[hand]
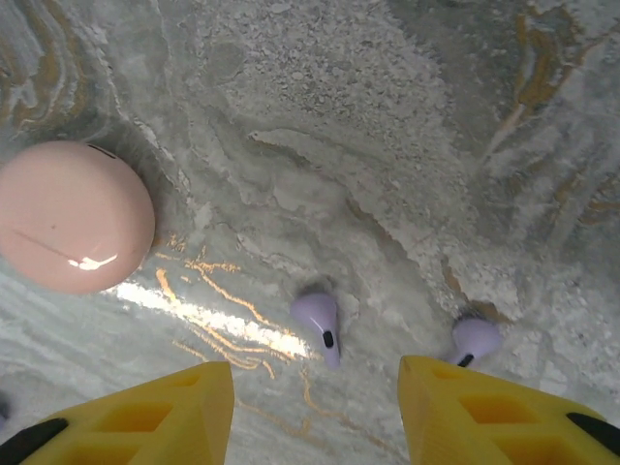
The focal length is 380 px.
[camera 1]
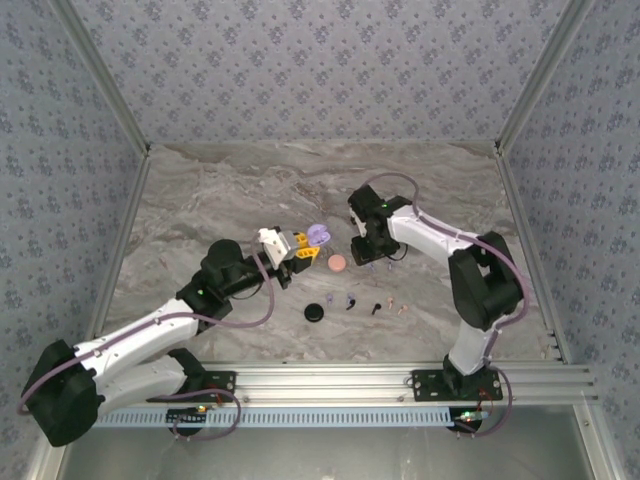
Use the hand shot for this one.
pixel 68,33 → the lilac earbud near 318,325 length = 4.9 inches
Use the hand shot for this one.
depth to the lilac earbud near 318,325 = 5.2 inches
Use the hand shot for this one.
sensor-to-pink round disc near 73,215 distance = 4.4 inches
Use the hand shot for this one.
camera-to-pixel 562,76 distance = 4.8 inches
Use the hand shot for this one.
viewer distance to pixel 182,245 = 5.4 inches
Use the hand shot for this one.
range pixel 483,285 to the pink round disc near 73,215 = 5.5 inches
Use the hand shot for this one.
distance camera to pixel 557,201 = 5.2 inches
